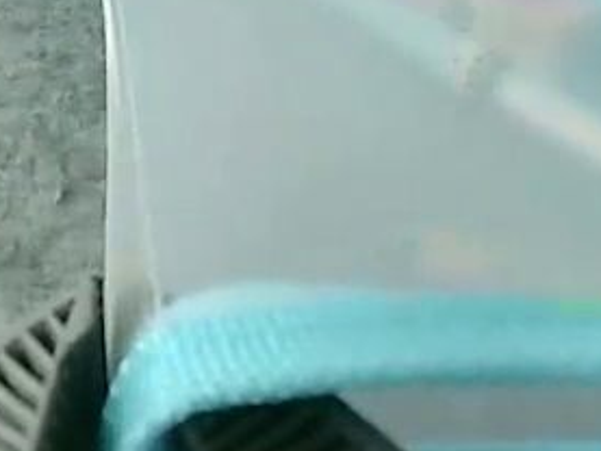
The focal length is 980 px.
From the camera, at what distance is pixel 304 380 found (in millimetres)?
107

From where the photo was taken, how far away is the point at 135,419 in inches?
4.31

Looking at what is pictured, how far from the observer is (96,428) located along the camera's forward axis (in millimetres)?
119

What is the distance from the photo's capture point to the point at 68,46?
0.752ft

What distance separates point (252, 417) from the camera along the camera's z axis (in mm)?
106

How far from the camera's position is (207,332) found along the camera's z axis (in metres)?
0.11

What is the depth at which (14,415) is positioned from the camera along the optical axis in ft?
0.33

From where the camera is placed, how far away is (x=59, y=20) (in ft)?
0.76

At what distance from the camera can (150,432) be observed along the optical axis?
10.8cm
